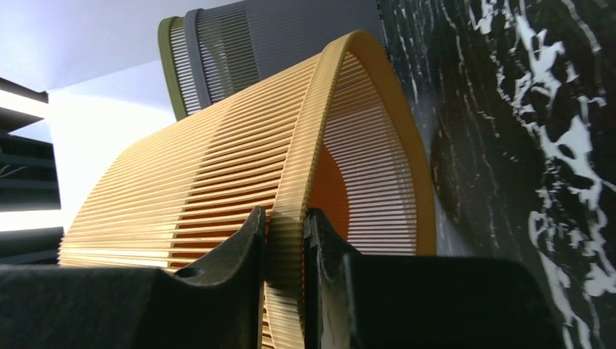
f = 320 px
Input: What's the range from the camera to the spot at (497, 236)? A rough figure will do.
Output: 203 mm.
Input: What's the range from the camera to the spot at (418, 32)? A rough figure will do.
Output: 283 mm.
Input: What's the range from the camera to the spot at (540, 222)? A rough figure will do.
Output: 148 mm.
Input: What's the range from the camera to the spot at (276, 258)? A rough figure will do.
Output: 117 mm.
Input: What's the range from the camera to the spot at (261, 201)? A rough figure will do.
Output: 136 mm.
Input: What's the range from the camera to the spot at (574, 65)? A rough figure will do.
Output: 107 mm.
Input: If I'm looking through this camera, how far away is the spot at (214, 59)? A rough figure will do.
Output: 481 mm.
